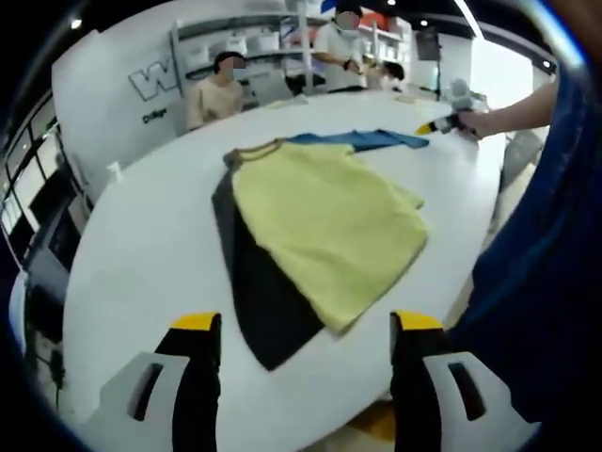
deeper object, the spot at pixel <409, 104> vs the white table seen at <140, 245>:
the spot at pixel <409, 104>
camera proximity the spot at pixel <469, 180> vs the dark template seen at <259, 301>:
the dark template seen at <259, 301>
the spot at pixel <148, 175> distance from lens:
21.1 in
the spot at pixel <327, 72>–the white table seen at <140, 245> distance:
68.3 in
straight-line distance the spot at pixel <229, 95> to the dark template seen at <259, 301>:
62.2 in
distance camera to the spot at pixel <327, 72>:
51.1 in
